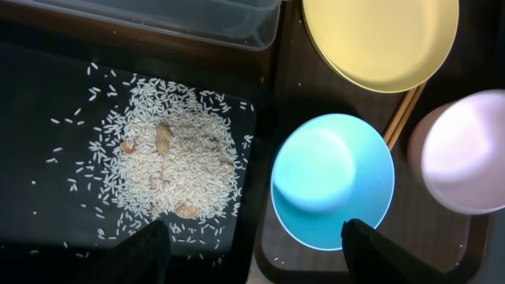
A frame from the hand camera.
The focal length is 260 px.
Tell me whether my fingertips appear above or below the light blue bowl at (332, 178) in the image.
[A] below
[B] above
[A]
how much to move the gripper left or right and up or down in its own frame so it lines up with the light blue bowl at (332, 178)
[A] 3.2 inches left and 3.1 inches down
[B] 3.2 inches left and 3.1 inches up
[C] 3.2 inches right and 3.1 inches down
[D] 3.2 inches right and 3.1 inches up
[C]
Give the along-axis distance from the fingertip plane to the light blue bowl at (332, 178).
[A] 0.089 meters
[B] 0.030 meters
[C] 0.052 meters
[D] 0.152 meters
[D]
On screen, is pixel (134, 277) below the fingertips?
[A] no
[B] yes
[B]
